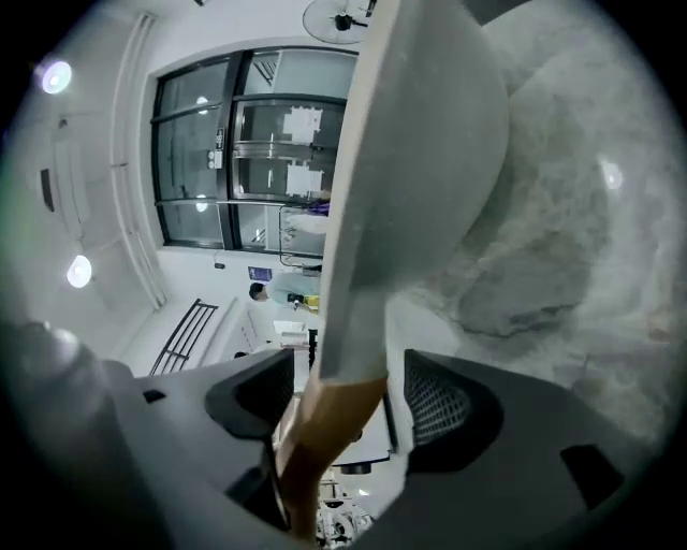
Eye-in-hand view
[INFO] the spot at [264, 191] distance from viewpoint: 228.1 cm
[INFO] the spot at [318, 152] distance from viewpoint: 203.4 cm
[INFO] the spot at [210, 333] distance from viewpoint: 230.2 cm
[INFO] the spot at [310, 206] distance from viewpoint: 220.5 cm
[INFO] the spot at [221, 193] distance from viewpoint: 212.2 cm
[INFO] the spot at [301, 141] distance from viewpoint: 191.8 cm
